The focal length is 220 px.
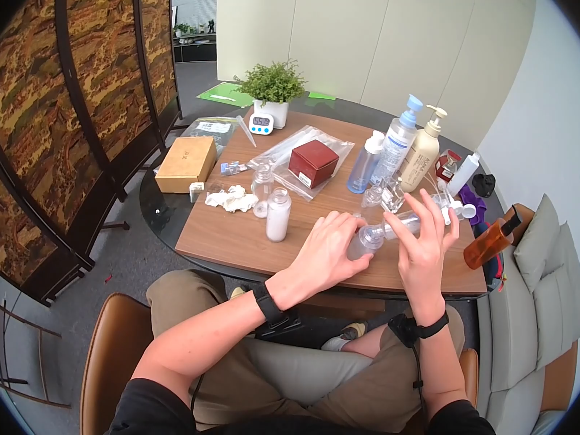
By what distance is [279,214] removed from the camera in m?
0.363

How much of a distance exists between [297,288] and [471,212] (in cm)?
56.9

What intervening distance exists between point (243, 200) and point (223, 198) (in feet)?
0.138

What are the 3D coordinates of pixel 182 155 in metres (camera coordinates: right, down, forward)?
(-0.260, -0.151, 0.483)

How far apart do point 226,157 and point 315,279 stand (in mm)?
398

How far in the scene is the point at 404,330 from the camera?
1.024 feet

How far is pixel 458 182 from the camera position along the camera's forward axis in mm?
548

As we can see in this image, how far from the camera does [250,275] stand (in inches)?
15.68

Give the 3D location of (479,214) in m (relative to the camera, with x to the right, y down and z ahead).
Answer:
(0.640, -0.010, 0.546)

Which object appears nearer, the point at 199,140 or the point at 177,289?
the point at 177,289

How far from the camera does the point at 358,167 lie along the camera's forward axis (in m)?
0.476

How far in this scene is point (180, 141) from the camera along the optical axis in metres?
0.516

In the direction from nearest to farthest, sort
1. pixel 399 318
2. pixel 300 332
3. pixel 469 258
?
pixel 399 318 < pixel 469 258 < pixel 300 332

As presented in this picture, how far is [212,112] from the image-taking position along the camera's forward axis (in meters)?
1.893

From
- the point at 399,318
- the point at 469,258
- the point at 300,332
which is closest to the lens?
the point at 399,318

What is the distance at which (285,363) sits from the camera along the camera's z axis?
511 millimetres

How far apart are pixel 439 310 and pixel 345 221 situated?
22.4cm

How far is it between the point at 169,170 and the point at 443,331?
645 mm

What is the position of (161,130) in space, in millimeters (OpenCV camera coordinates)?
(-958, -646, 1368)

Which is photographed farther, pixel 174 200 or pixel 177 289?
pixel 174 200

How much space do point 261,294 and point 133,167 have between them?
1.527m

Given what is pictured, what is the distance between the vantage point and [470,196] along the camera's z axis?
0.579 metres
